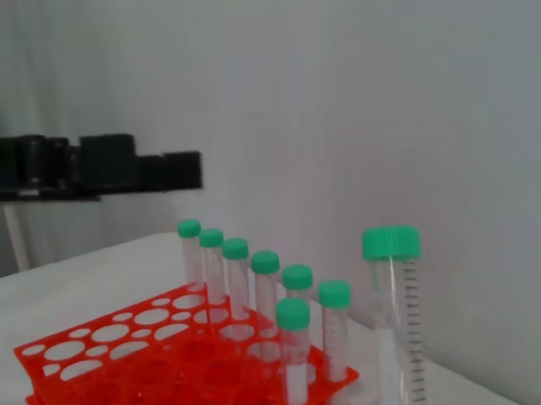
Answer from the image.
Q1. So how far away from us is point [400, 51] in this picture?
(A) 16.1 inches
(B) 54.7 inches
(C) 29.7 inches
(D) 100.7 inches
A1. A

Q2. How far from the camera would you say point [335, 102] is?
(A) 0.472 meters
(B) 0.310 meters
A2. A

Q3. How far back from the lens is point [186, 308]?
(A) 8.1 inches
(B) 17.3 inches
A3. B

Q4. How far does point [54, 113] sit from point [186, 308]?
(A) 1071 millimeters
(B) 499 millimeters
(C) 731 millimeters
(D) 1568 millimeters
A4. C

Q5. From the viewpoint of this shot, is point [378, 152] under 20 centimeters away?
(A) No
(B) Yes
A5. A

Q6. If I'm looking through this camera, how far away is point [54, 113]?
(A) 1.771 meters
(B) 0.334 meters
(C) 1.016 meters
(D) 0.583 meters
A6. C

